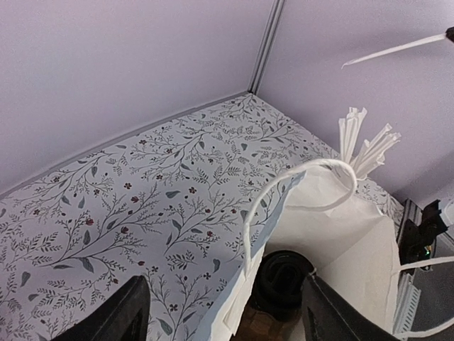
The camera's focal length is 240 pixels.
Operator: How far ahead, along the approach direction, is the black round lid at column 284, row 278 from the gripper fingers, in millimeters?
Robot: 138 millimeters
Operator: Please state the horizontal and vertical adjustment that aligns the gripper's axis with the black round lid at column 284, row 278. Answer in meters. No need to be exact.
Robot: right by 0.08 meters; down by 0.17 meters
